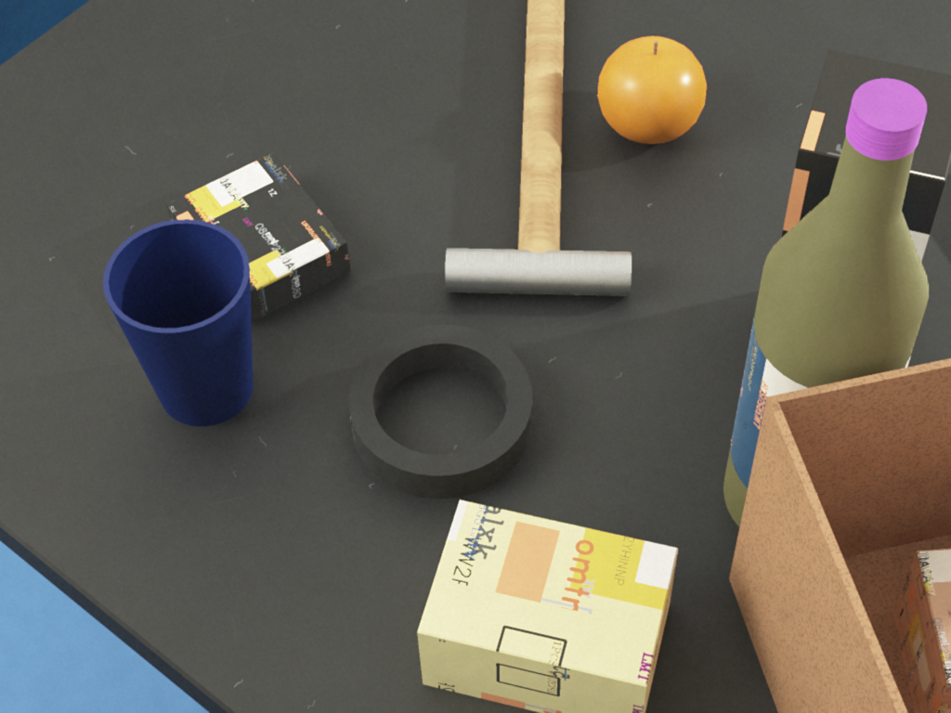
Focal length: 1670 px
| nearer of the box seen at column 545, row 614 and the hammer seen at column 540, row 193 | The box |
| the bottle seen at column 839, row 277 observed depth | 73.5 cm |
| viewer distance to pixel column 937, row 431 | 80.9 cm |
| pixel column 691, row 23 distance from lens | 114.7 cm |
